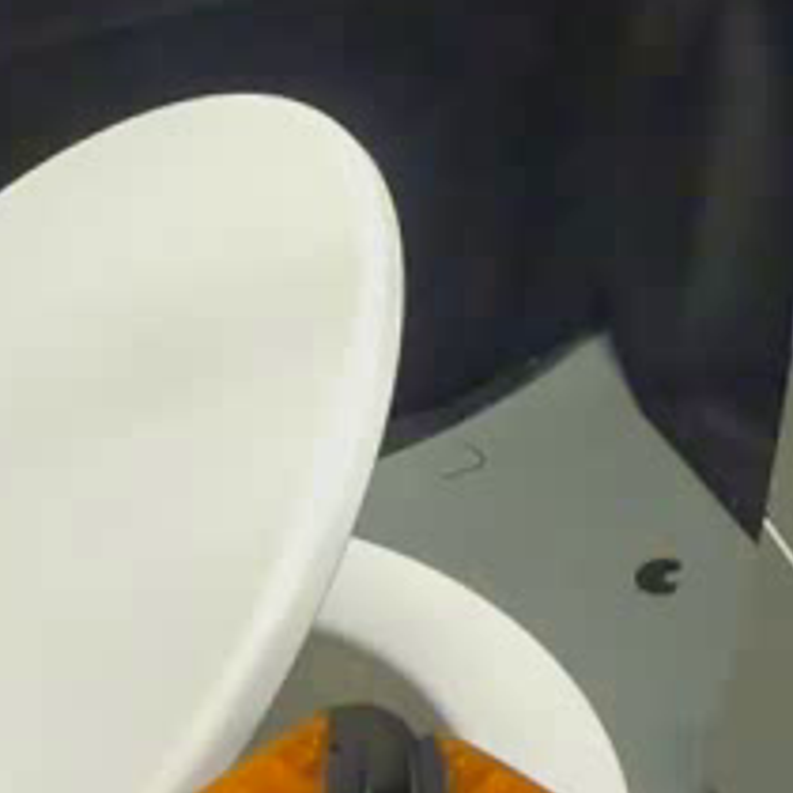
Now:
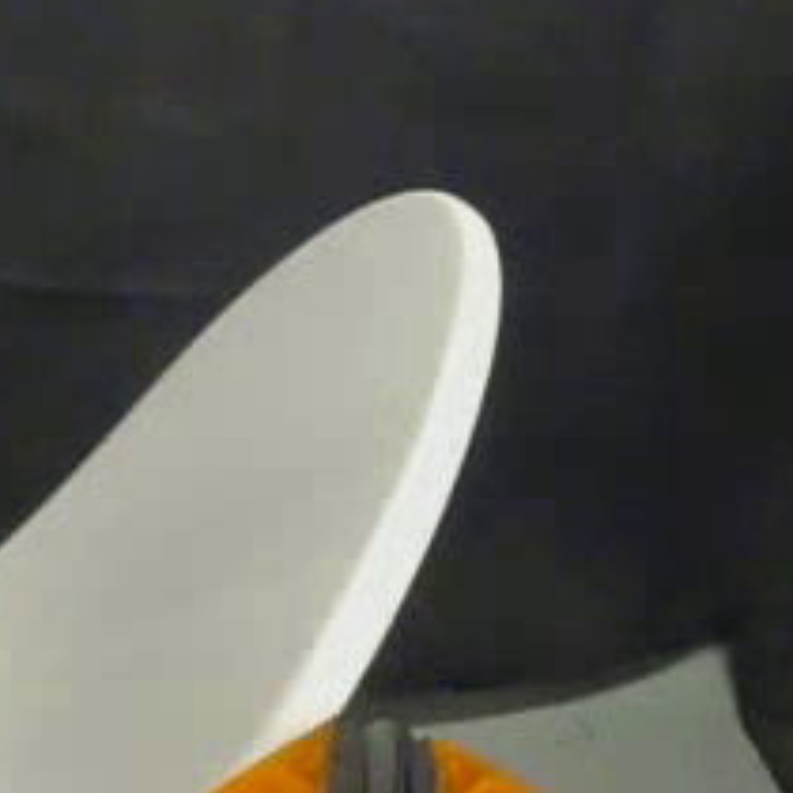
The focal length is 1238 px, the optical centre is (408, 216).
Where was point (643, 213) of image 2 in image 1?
out of view
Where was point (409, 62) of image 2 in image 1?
out of view
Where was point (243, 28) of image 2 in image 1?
out of view
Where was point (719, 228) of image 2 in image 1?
out of view
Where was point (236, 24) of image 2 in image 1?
out of view
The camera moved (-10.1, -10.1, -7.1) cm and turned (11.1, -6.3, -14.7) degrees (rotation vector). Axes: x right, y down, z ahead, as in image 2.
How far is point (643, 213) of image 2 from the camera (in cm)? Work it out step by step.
Same point in image 1: out of view, so can't triangulate
Depth ≈ 117.1 cm
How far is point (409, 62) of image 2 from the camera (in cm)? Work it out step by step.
Same point in image 1: out of view, so can't triangulate
Depth ≈ 107.6 cm
